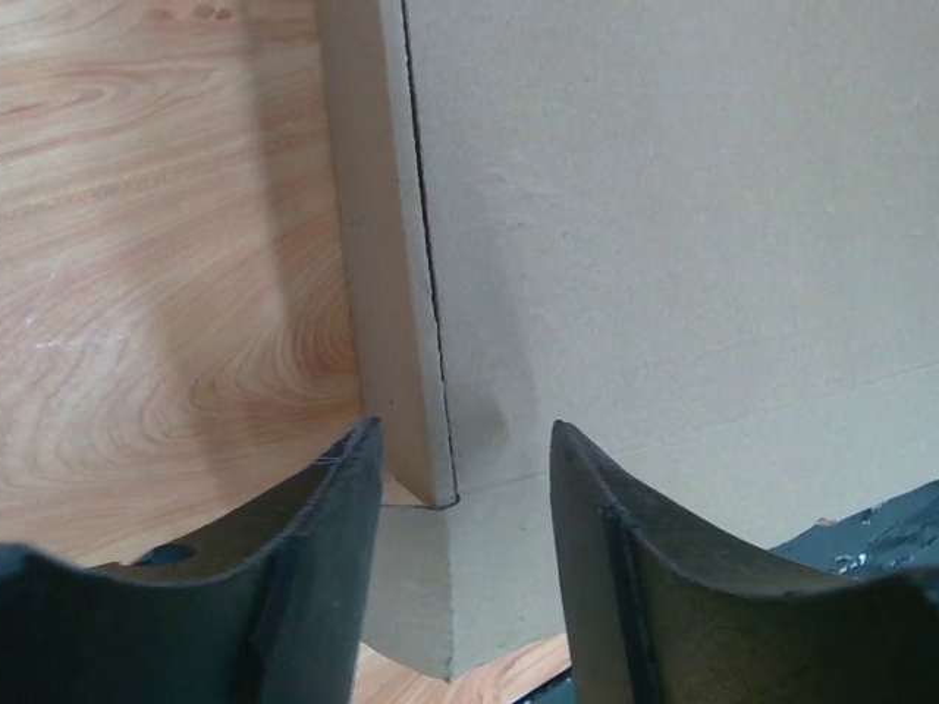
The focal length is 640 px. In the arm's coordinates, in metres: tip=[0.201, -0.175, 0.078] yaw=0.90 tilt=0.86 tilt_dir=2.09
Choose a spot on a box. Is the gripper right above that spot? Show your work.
Box: pixel (677, 241)
Going straight down, the gripper lands at: (460, 430)
Error right in the picture ≈ 0.068 m
Error up in the picture ≈ 0.048 m
Picture right, in the arm's axes = (cos(yaw), sin(yaw)) = (cos(0.90), sin(0.90)) = (0.622, 0.783)
Picture up, in the arm's axes = (-sin(yaw), cos(yaw)) = (-0.783, 0.622)
Move = error right × picture right + error up × picture up = 0.068 × (0.622, 0.783) + 0.048 × (-0.783, 0.622) = (0.005, 0.083) m
Goal = tip + move = (0.201, -0.175) + (0.005, 0.083) = (0.206, -0.092) m
Distance to move = √(0.005² + 0.083²) = 0.083 m
Lined up (within 0.02 m)? 0.083 ≥ 0.02, so no
